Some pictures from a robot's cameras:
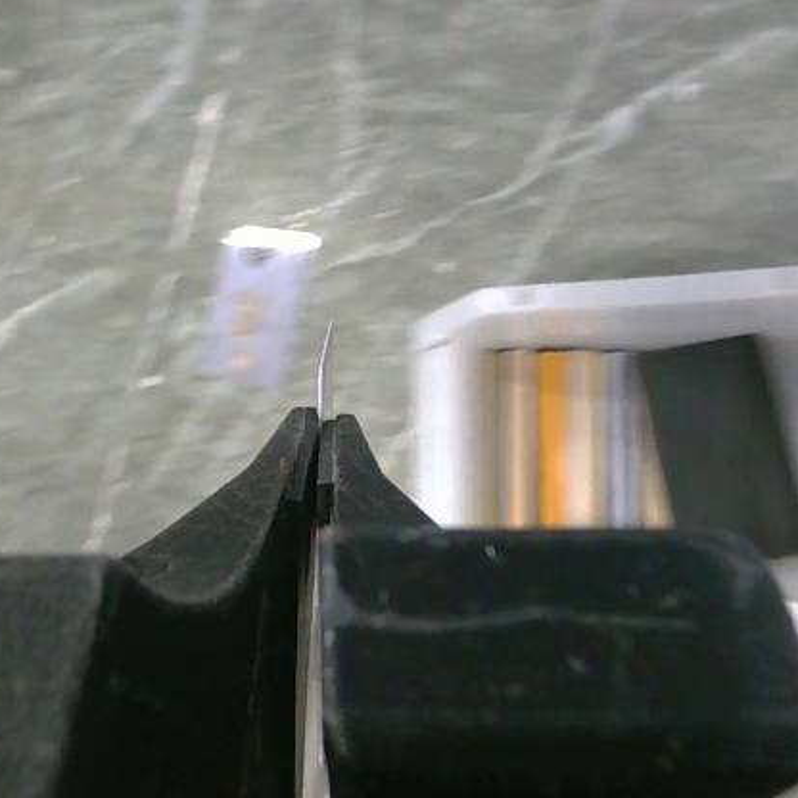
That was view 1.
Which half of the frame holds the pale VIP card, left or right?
left
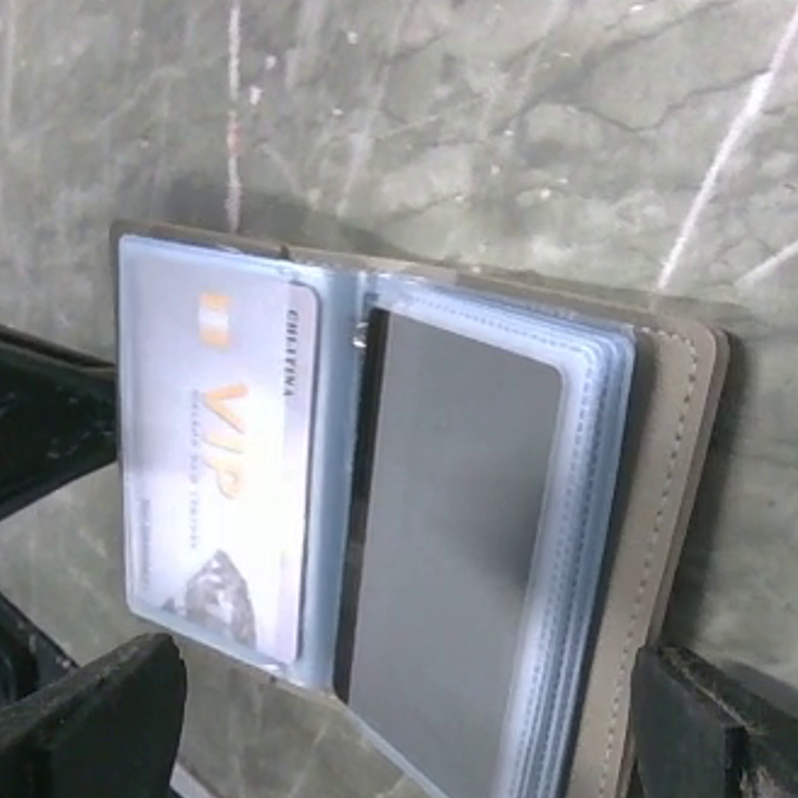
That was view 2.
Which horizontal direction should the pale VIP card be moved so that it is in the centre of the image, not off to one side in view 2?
right
